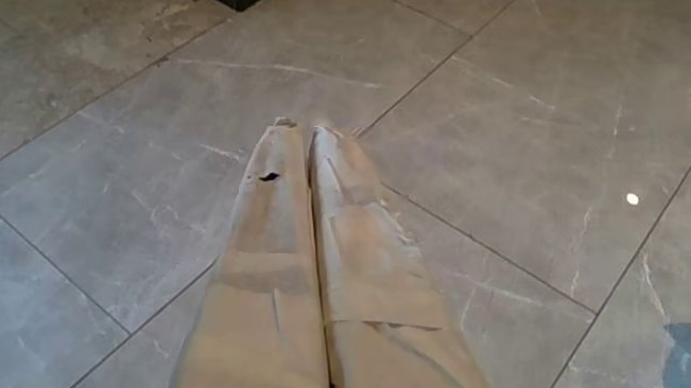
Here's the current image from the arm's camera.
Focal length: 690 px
What depth does the camera see the spot at (47, 349) at (centimeters)? -> 78.7cm
Is the spot at (346, 6) nearer the camera than the spot at (476, 135) is? (Y/N) -> N
Am I right that the spot at (257, 88) is closer to the camera than the spot at (200, 194), or not? (Y/N) -> N
